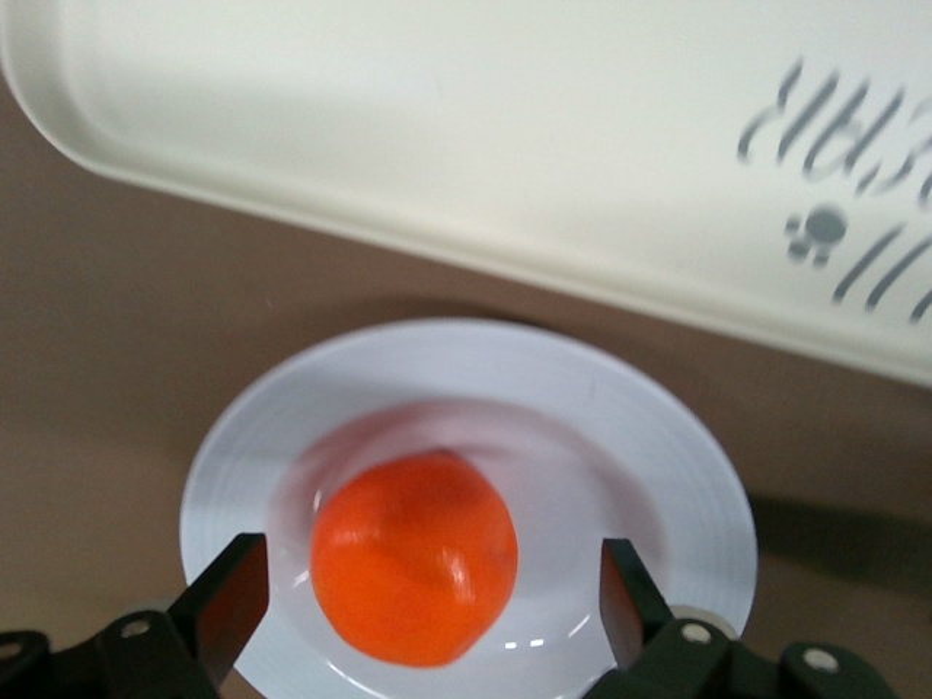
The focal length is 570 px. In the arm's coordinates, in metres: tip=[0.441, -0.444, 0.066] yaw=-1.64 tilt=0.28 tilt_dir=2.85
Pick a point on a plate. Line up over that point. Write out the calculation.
Plate: at (593, 455)
Where the gripper would land: (452, 465)
Offset right in the picture ≈ 0.055 m
Offset up in the picture ≈ 0.003 m
Picture right, in the arm's axes = (cos(yaw), sin(yaw)) = (cos(-1.64), sin(-1.64)) = (-0.069, -0.998)
Picture up, in the arm's axes = (-sin(yaw), cos(yaw)) = (0.998, -0.069)
Move = offset right × picture right + offset up × picture up = 0.055 × (-0.069, -0.998) + 0.003 × (0.998, -0.069) = (-0.001, -0.055) m
Target = tip + move = (0.441, -0.444) + (-0.001, -0.055) = (0.440, -0.499) m
Length of the move = √((-0.001)² + (-0.055)²) = 0.055 m
Lined up to begin with (within 0.02 m)? 0.055 ≥ 0.02, so no
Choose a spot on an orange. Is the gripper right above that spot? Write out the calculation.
Orange: at (415, 542)
Where the gripper would land: (452, 465)
Offset right in the picture ≈ -0.011 m
Offset up in the picture ≈ -0.016 m
Picture right, in the arm's axes = (cos(yaw), sin(yaw)) = (cos(-1.64), sin(-1.64)) = (-0.069, -0.998)
Picture up, in the arm's axes = (-sin(yaw), cos(yaw)) = (0.998, -0.069)
Move = offset right × picture right + offset up × picture up = -0.011 × (-0.069, -0.998) + (-0.016) × (0.998, -0.069) = (-0.015, 0.012) m
Target = tip + move = (0.441, -0.444) + (-0.015, 0.012) = (0.426, -0.432) m
Length of the move = √((-0.015)² + 0.012²) = 0.019 m
Lined up (within 0.02 m)? 0.019 < 0.02, so yes
